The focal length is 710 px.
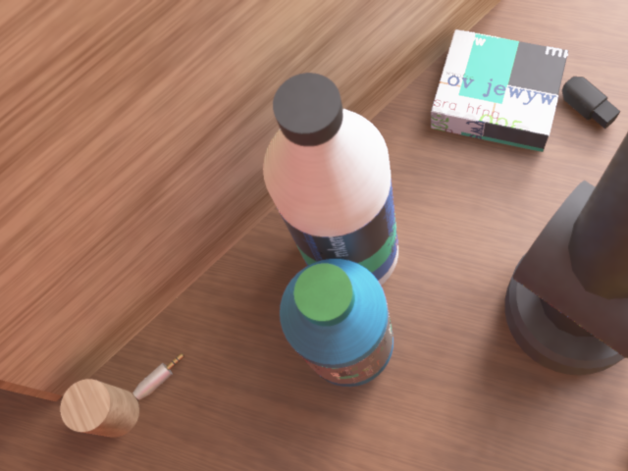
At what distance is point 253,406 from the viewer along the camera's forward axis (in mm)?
474

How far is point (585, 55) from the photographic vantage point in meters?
0.525

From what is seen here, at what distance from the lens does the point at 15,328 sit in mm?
392

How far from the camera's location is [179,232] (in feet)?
1.463

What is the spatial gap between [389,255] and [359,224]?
8.9 cm

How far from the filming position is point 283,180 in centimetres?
34.8

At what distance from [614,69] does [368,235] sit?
26.2 cm

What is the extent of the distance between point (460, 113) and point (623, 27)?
0.153 m

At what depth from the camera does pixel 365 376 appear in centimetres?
44.4

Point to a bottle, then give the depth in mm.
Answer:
(339, 322), 363 mm

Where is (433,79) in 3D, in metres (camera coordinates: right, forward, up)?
(0.091, 0.537, 0.119)

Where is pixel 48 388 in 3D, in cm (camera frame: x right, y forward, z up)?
(-17.2, 46.6, -9.9)

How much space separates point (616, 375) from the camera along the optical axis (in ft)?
1.464

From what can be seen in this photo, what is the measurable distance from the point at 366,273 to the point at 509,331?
130 millimetres

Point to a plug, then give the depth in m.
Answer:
(155, 379), 0.480 m

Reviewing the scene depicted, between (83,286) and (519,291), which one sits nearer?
(83,286)

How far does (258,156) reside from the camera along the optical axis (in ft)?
1.479

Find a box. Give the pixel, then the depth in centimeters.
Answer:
(498, 90), 49.7 centimeters
